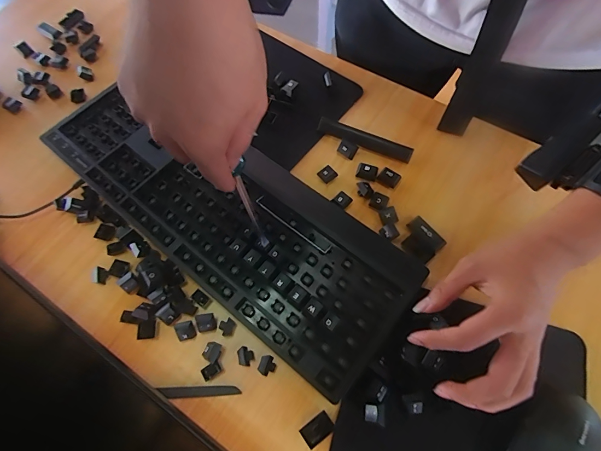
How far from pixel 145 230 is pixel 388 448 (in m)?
0.30

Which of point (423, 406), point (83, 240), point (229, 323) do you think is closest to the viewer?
point (423, 406)

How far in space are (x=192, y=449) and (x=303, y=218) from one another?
23.6 cm

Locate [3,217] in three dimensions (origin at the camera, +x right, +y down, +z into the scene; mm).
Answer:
(-325, -9, 392)

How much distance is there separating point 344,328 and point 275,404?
0.09 metres

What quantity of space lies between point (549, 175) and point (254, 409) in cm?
32.7

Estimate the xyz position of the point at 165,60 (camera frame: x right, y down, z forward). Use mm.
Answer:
(-71, -87, 188)

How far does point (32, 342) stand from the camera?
0.35m

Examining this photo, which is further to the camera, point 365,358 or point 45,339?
point 45,339

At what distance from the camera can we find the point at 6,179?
42.5 cm

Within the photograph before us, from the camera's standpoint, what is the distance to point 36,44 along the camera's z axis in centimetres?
52.0

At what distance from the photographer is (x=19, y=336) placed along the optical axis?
13.79 inches

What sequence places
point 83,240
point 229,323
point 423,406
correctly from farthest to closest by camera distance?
point 83,240, point 229,323, point 423,406

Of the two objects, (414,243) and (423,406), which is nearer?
(423,406)

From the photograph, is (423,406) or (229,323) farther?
(229,323)

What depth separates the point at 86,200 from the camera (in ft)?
1.32

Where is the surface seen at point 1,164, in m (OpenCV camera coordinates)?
(-0.359, -0.073, 0.431)

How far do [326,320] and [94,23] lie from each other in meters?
0.54

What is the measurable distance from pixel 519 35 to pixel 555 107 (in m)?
0.16

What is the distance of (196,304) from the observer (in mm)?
356

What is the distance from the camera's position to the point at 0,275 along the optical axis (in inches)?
15.02

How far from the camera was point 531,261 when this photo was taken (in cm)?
27.6

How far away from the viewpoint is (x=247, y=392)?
32.4cm
